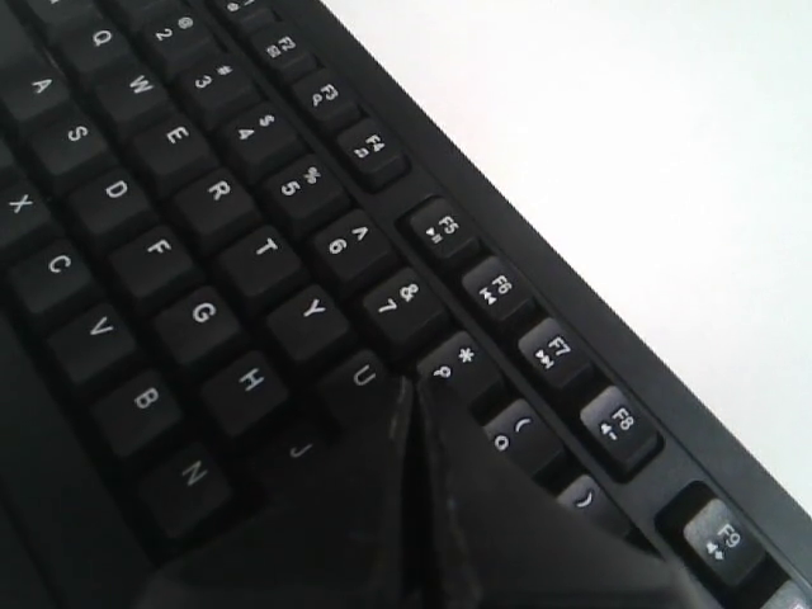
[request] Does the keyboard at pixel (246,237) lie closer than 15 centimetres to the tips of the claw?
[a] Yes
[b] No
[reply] a
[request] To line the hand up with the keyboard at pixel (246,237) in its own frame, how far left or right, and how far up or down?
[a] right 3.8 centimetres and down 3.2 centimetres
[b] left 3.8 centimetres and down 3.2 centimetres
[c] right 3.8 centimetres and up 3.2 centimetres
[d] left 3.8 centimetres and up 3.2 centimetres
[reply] d
